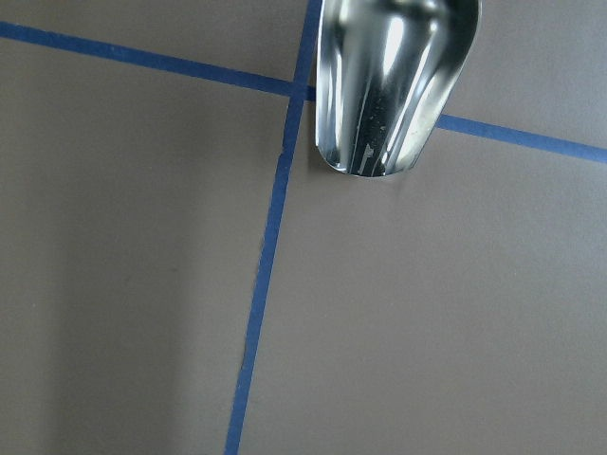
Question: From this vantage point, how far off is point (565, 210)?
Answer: About 13.0 in.

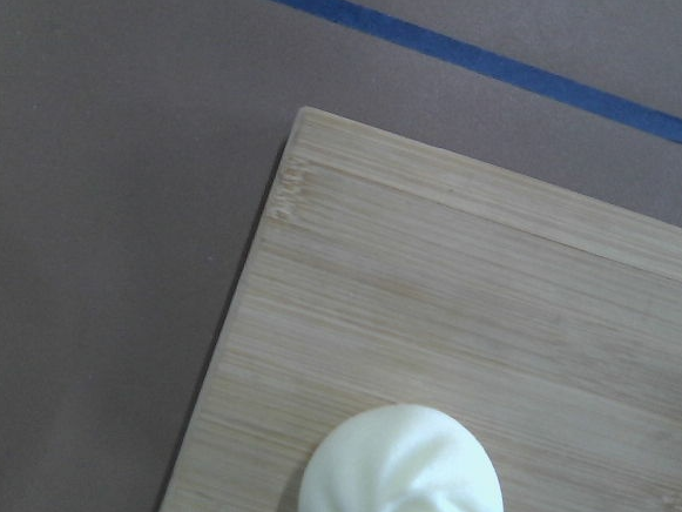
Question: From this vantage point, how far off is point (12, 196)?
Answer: About 7.6 in.

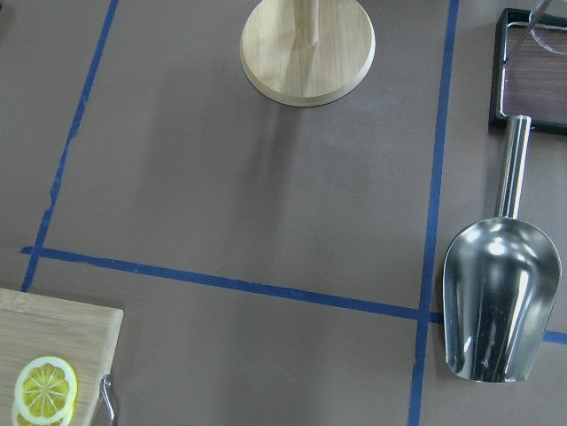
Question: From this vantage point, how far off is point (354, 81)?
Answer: About 17.6 in.

